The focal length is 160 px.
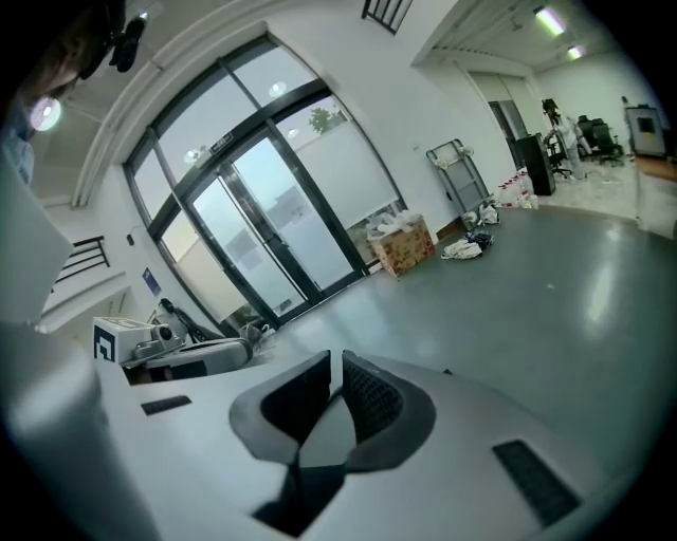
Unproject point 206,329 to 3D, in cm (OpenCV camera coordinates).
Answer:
(-187.4, 78.2, 182.7)

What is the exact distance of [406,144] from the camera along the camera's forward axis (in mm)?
1576

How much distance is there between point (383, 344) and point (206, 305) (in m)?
2.639

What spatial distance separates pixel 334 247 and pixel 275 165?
4.372 feet

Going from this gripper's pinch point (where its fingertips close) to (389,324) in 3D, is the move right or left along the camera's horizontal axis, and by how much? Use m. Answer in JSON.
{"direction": "right", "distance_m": 0.436}

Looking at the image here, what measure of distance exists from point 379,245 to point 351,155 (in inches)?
49.29

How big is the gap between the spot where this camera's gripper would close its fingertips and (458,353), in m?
1.044

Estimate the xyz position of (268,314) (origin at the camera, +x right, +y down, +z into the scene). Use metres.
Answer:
(-1.062, 0.606, 2.256)

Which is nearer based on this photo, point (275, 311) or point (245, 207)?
point (245, 207)

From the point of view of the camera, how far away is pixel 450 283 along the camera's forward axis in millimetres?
1259

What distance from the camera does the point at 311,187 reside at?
1838mm

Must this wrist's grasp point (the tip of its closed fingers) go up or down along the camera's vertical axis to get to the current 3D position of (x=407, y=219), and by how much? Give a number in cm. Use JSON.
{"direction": "up", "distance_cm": 67.7}

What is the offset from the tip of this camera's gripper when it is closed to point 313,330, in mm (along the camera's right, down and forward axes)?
(-288, 608, 1704)

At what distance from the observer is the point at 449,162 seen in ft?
5.107

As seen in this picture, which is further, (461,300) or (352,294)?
(352,294)

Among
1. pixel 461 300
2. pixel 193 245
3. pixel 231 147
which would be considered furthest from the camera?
pixel 193 245

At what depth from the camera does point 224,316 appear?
7.242ft

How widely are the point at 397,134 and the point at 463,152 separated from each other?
0.967 meters

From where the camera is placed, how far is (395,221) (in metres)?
1.743

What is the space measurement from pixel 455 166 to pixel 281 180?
226.8 cm

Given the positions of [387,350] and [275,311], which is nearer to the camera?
[387,350]

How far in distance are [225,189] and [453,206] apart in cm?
307.9

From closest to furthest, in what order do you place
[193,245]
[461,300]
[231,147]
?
[461,300], [231,147], [193,245]

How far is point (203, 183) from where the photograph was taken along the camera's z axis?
62.38 inches

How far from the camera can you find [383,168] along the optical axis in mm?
1879

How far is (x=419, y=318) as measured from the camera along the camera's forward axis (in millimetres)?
1151

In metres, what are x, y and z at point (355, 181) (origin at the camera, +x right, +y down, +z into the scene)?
(0.224, -1.215, 1.905)
